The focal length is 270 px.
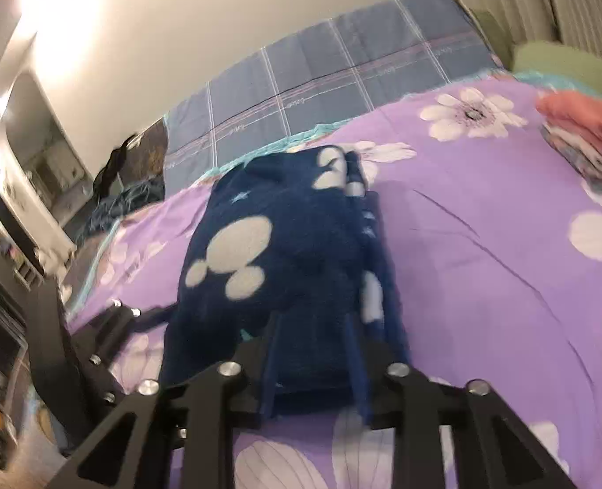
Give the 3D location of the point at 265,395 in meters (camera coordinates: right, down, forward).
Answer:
(-0.011, 0.045, 0.072)

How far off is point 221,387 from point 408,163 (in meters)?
0.36

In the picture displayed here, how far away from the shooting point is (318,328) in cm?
15.9

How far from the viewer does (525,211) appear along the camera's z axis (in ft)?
0.59

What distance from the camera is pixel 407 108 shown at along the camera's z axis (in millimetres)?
566

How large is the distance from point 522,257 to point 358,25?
3.625ft

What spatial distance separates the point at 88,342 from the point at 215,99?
114.5 cm

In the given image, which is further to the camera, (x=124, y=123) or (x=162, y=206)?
(x=124, y=123)

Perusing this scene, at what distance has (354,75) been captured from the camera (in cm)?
85.5

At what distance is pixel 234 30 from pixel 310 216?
1303mm

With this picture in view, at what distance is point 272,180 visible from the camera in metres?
0.29

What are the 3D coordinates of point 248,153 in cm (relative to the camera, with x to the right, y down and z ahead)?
(-19.7, -33.8, 96.3)

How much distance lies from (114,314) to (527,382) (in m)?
0.33

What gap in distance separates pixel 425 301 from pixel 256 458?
0.18m

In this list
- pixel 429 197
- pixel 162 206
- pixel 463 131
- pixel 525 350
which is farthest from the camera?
pixel 162 206

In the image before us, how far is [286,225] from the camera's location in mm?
210

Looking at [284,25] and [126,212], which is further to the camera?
[126,212]

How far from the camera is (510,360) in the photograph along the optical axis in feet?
0.39

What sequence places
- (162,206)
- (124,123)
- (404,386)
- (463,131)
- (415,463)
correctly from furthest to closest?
(124,123) → (162,206) → (463,131) → (404,386) → (415,463)

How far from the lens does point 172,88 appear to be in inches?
45.68

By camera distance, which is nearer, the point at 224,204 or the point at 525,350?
the point at 525,350

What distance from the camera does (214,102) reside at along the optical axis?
3.394ft

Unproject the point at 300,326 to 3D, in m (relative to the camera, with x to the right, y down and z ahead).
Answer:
(-0.001, 0.051, 0.164)
